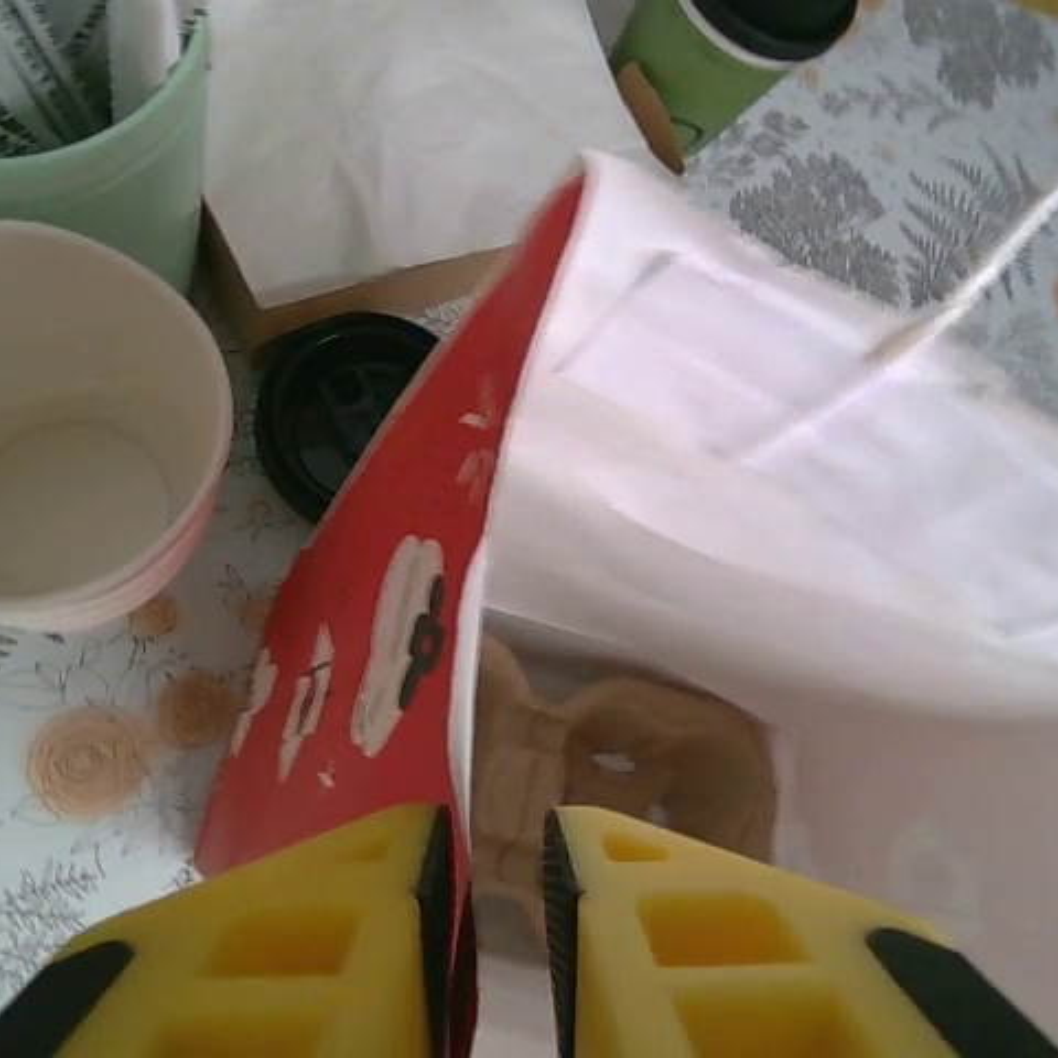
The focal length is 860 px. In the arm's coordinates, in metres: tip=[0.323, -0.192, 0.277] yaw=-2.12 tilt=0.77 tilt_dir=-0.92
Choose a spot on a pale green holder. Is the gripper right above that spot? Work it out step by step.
Pale green holder: pixel (58, 177)
Going straight down, the gripper lands at: (279, 782)
Offset right in the image ~ -0.072 m
Offset up in the image ~ 0.145 m
Image right, in the arm's axes = (cos(yaw), sin(yaw)) = (cos(-2.12), sin(-2.12)) = (-0.522, -0.853)
Image up, in the arm's axes = (-sin(yaw), cos(yaw)) = (0.853, -0.522)
Move = offset right * image right + offset up * image up = -0.072 * (-0.522, -0.853) + 0.145 * (0.853, -0.522) = (0.161, -0.014) m
Goal = tip + move = (0.323, -0.192) + (0.161, -0.014) = (0.484, -0.206) m
Length of the move = sqrt(0.161**2 + (-0.014)**2) = 0.162 m
Lined up (within 0.02 m)? 0.162 >= 0.02, so no
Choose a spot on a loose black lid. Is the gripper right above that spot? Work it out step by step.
Loose black lid: pixel (338, 408)
Going straight down, the gripper lands at: (279, 782)
Offset right in the image ~ 0.015 m
Offset up in the image ~ 0.146 m
Image right, in the arm's axes = (cos(yaw), sin(yaw)) = (cos(-2.12), sin(-2.12)) = (-0.522, -0.853)
Image up, in the arm's axes = (-sin(yaw), cos(yaw)) = (0.853, -0.522)
Move = offset right * image right + offset up * image up = 0.015 * (-0.522, -0.853) + 0.146 * (0.853, -0.522) = (0.117, -0.089) m
Goal = tip + move = (0.323, -0.192) + (0.117, -0.089) = (0.440, -0.281) m
Length of the move = sqrt(0.117**2 + (-0.089)**2) = 0.147 m
Lined up (within 0.02 m)? 0.147 >= 0.02, so no
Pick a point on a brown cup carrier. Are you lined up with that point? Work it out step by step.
Brown cup carrier: pixel (631, 761)
Going straight down, the gripper lands at: (279, 782)
Offset right in the image ~ 0.136 m
Offset up in the image ~ 0.006 m
Image right, in the arm's axes = (cos(yaw), sin(yaw)) = (cos(-2.12), sin(-2.12)) = (-0.522, -0.853)
Image up, in the arm's axes = (-sin(yaw), cos(yaw)) = (0.853, -0.522)
Move = offset right * image right + offset up * image up = 0.136 * (-0.522, -0.853) + 0.006 * (0.853, -0.522) = (-0.066, -0.119) m
Goal = tip + move = (0.323, -0.192) + (-0.066, -0.119) = (0.257, -0.311) m
Length of the move = sqrt((-0.066)**2 + (-0.119)**2) = 0.136 m
Lined up (within 0.02 m)? 0.136 >= 0.02, so no
